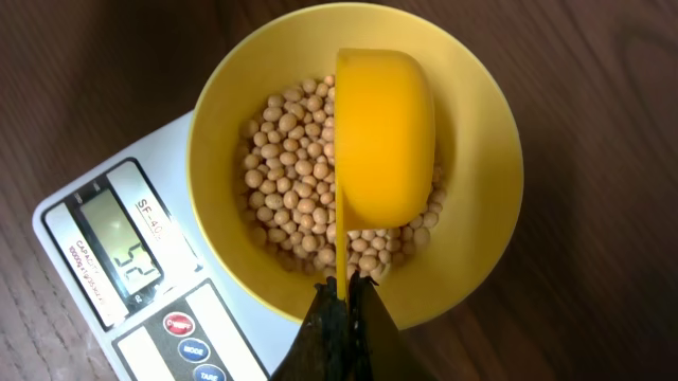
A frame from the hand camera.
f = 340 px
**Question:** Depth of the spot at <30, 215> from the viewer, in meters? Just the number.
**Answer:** 0.184

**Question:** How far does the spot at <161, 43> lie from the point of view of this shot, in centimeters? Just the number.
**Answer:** 20.7

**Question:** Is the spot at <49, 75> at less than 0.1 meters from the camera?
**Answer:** no

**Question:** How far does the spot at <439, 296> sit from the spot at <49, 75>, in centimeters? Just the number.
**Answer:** 24.0

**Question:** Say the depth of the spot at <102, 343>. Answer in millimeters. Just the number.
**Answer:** 164

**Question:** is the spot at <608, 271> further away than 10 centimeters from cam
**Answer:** yes

